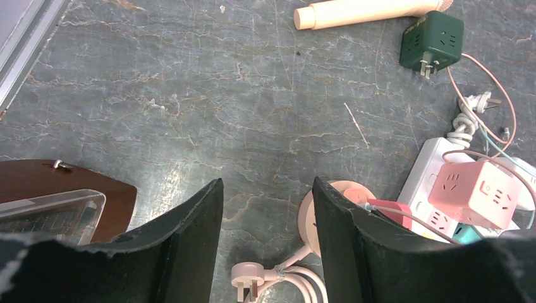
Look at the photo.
Operator: Left or right in the image: which way should the green cube adapter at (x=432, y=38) be moved to line up with the gripper?
Robot: left
Operator: The green cube adapter is fixed in place; which horizontal direction should the beige cylinder be shifted to reach it?
Robot: right
Operator: Hey, if I nudge the gripper 0.1 meters forward, are the fingertips going to end up past the green cube adapter? Yes or no?
Robot: no
